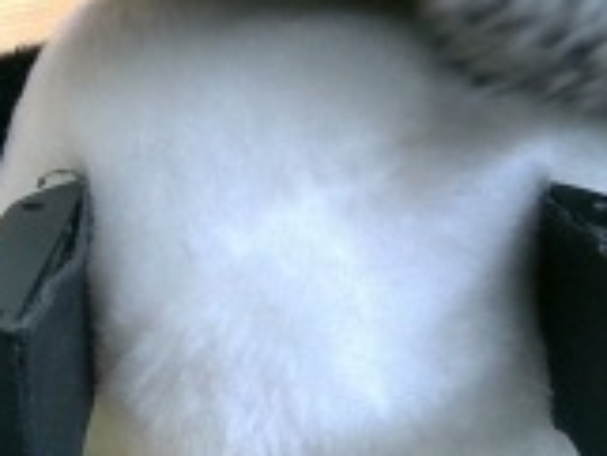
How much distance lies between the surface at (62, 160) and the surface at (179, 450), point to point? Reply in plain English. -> 3.9 centimeters
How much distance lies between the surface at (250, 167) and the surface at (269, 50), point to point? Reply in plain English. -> 1.5 centimeters
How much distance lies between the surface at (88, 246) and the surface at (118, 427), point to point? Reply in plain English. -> 2.1 centimeters
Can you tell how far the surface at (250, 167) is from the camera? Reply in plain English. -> 9.1 centimeters.
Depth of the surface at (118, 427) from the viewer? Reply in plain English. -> Roughly 9.2 centimeters.
